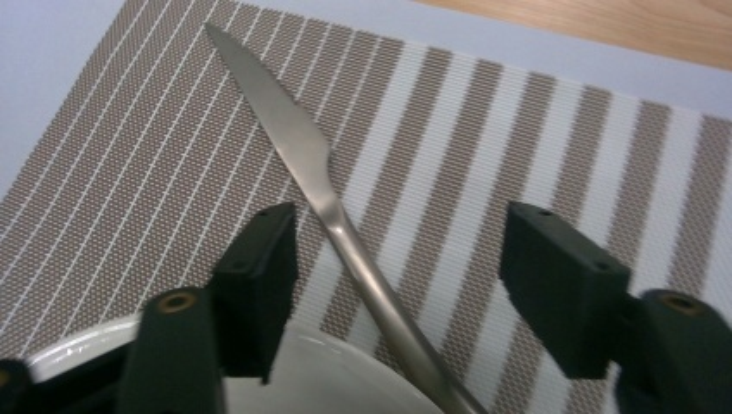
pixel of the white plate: (346, 376)
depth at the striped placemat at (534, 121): 6 inches
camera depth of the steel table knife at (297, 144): 6 inches
